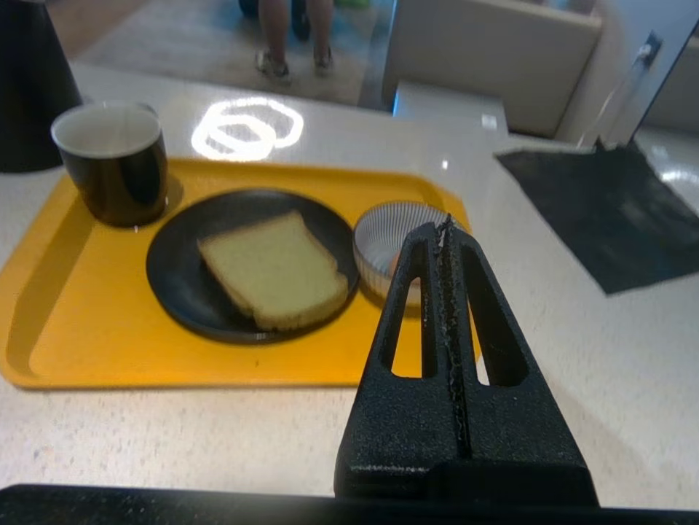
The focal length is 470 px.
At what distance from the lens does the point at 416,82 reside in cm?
208.2

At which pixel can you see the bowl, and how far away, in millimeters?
[384,240], 449 millimeters

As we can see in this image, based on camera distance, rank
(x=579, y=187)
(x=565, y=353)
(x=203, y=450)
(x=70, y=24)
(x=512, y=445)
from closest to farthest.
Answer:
(x=512, y=445), (x=203, y=450), (x=565, y=353), (x=579, y=187), (x=70, y=24)

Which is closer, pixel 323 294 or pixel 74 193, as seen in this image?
pixel 323 294

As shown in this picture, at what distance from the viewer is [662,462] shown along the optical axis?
37.9 centimetres

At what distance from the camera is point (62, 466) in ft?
1.144

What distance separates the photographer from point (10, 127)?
0.496 meters

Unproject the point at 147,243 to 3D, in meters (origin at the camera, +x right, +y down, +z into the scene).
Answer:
(-0.201, -0.019, 0.488)

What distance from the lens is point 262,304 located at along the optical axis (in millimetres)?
409

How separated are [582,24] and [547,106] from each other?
0.364m

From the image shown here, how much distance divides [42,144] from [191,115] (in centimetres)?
17.7

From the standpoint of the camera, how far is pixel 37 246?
1.435 feet

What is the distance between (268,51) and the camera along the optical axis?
7.665 ft

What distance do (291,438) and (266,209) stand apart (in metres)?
0.241

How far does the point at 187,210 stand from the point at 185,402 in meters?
0.195

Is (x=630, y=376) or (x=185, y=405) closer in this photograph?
(x=185, y=405)

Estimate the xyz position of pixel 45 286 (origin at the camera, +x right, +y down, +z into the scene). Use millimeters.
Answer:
(-260, 20, 426)

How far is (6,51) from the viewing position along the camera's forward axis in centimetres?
46.0
